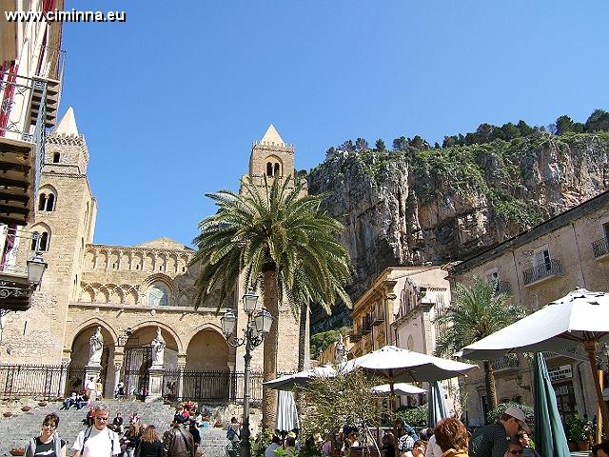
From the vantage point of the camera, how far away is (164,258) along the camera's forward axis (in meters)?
46.8

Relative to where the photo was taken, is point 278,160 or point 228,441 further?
point 278,160

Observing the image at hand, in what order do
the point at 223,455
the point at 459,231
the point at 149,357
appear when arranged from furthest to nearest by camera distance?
the point at 459,231, the point at 149,357, the point at 223,455

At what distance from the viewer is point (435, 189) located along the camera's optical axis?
68.8 meters

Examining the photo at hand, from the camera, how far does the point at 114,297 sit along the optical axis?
44125mm

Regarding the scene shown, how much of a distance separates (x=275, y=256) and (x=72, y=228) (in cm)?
2673

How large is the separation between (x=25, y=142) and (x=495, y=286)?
871 inches

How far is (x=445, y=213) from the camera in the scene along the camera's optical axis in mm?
65875

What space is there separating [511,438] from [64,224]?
39.1 meters

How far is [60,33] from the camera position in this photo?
51.6 ft

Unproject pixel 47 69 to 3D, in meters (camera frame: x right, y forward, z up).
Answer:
(-6.78, 14.38, 4.20)

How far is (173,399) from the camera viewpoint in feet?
93.2

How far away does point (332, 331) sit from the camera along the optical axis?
63.7 metres

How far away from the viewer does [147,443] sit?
26.5 feet

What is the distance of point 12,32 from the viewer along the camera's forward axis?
8367 mm

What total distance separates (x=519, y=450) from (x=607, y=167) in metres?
76.5

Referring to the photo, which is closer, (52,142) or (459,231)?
(52,142)

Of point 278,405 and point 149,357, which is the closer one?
point 278,405

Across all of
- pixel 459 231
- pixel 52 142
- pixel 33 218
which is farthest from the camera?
pixel 459 231

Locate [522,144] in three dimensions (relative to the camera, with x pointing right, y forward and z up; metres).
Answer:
(29.87, 74.69, 11.52)

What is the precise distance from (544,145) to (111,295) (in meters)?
54.5

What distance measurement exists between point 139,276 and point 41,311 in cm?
1086

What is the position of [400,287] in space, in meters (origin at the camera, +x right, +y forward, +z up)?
(6.16, 35.16, -3.77)
